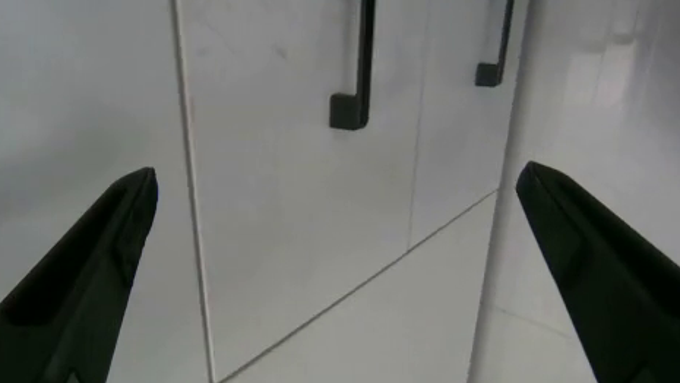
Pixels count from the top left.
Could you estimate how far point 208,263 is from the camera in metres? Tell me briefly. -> It's roughly 0.23 m from the lens.
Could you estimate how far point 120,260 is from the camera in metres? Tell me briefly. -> Somewhere near 0.10 m.
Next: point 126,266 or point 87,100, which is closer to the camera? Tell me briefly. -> Closer: point 126,266
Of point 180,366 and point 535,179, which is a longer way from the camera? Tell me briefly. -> Point 180,366, I'd say.
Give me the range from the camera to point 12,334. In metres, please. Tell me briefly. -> About 0.07 m.
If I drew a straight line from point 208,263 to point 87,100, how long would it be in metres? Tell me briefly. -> Just about 0.10 m.
